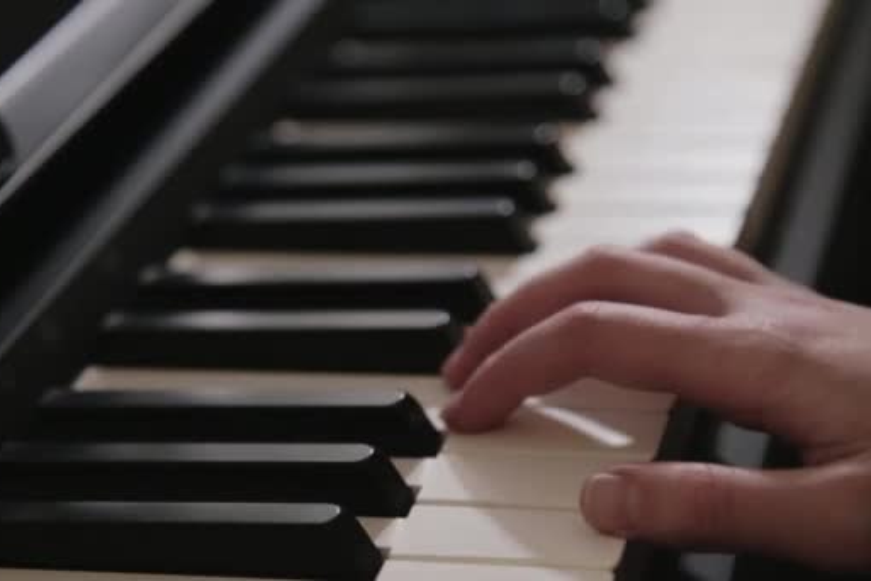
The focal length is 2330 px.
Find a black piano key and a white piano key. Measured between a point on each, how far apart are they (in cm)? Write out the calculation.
Black piano key: pixel (199, 473), depth ≈ 49.4 cm
White piano key: pixel (340, 383), depth ≈ 54.0 cm
Gap in the image plane ≈ 3.3 cm
Depth gap = 54.0 - 49.4 = 4.6 cm
Straight-line distance = sqrt(gap in the image plane^2 + depth gap^2) = sqrt(3.3^2 + 4.6^2) = 5.7 cm
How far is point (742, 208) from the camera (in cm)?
60.6
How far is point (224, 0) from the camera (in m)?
0.691
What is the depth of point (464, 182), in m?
0.626
